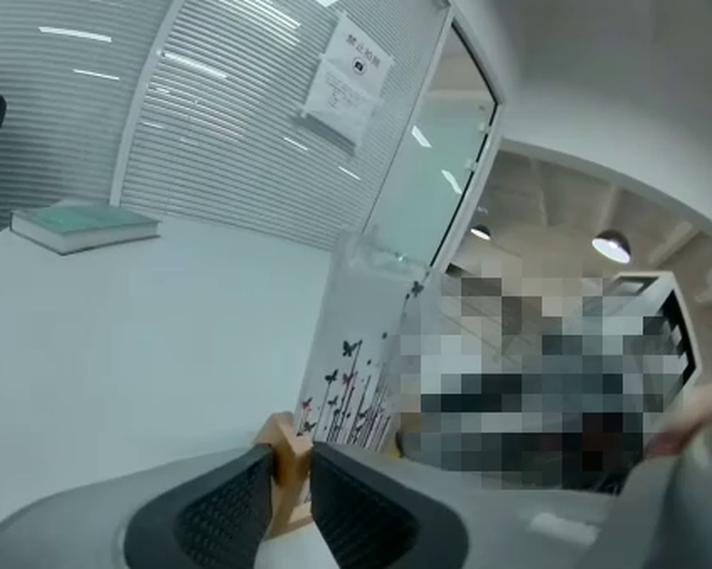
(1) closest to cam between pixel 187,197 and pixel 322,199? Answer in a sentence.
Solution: Pixel 187,197 is closer to the camera.
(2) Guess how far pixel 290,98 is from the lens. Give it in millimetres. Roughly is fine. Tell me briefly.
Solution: Depth: 828 mm.
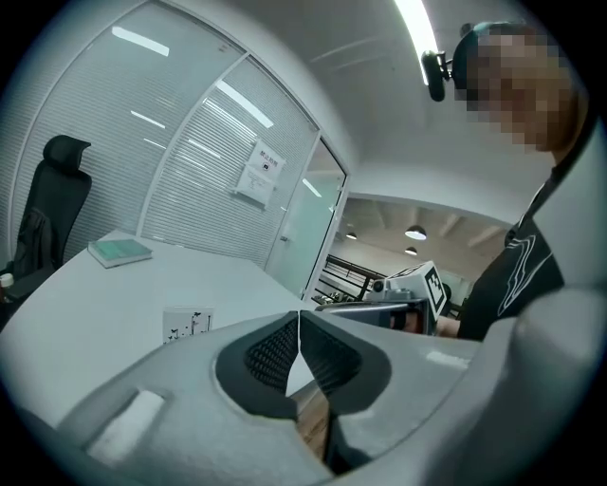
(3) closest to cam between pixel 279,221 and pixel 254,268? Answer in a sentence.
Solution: Pixel 254,268 is closer to the camera.
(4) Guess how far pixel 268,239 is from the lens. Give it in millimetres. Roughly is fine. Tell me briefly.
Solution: Depth: 1370 mm.
